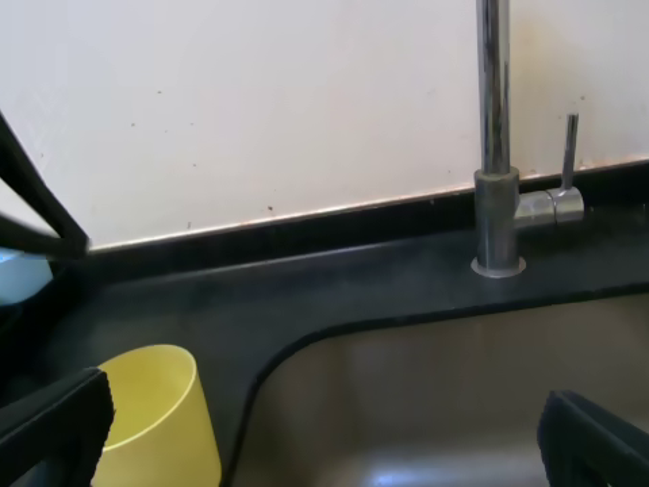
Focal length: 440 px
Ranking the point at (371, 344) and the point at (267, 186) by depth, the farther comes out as the point at (267, 186).
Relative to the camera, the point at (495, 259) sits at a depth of 412 mm.
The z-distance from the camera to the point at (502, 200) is 389 mm.
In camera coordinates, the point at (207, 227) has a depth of 521 mm.
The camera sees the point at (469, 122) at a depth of 465 mm.
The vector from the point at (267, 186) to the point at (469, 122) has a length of 228 mm.
